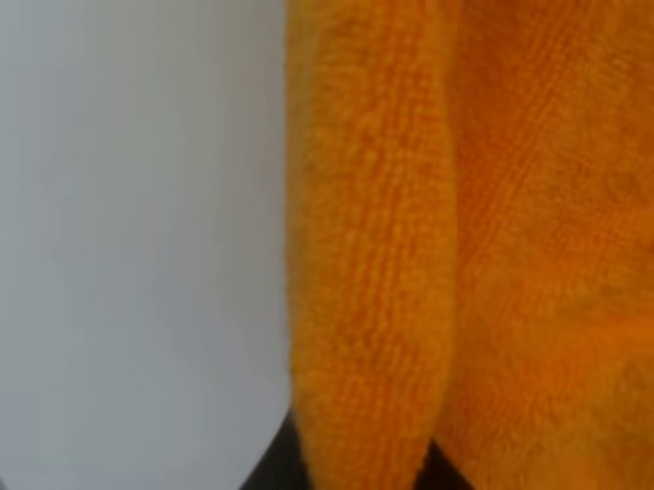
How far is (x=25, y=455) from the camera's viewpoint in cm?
15.4

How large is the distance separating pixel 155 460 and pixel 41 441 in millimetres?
28

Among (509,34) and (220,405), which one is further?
(220,405)

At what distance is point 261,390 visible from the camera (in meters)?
0.144

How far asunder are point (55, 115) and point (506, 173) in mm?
85

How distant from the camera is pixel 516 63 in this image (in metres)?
0.108

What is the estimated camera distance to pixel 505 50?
0.108 metres

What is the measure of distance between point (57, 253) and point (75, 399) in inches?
1.48

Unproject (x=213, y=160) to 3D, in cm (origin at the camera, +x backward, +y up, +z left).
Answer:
(-12.2, 1.7, 2.3)

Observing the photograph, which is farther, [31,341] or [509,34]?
[31,341]

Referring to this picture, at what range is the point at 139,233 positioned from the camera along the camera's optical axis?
129mm

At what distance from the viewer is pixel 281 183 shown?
123 millimetres

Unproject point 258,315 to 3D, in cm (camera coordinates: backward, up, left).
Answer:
(-13.6, -1.5, 1.6)

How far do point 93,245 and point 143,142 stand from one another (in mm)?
26

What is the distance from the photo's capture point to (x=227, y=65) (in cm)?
11.4

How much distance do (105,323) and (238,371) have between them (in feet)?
0.102

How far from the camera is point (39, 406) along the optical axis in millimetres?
148

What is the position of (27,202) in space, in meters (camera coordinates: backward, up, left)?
(-0.127, 0.009, 0.061)

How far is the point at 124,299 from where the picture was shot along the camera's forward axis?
13.6 centimetres

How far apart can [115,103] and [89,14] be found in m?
0.016
